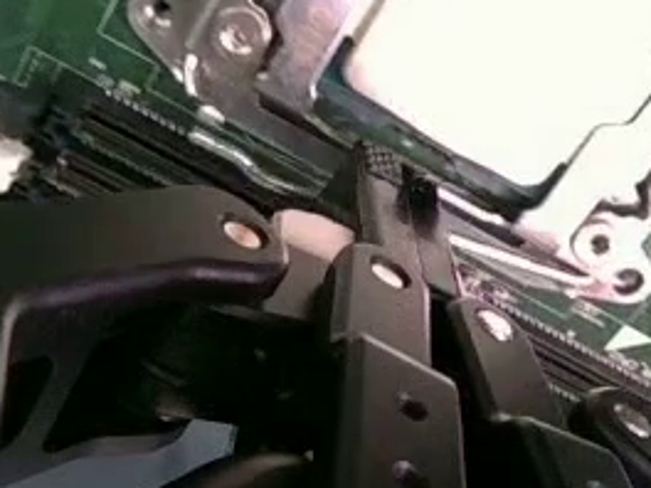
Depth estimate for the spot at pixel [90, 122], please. 6.2in from the camera.
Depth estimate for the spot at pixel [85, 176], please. 6.4in from the camera.
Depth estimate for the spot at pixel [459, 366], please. 4.7in from the camera.
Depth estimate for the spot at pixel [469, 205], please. 6.5in from the camera.
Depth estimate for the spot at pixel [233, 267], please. 4.2in from the camera.
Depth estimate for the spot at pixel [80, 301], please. 3.6in from the camera.
